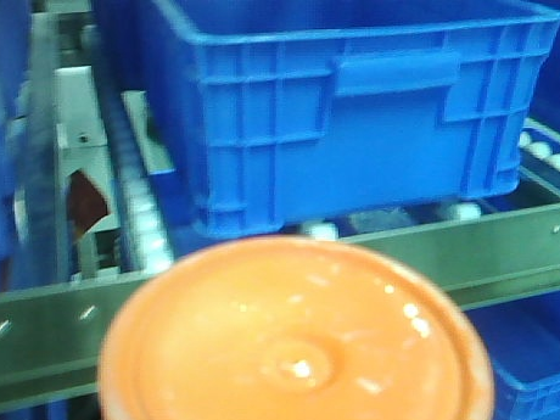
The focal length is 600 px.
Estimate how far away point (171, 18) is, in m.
0.49
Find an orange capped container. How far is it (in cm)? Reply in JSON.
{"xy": [297, 388], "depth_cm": 8.0}
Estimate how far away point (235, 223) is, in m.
0.53
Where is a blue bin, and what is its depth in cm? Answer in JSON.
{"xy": [347, 110], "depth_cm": 50.6}
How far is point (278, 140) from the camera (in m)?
0.49
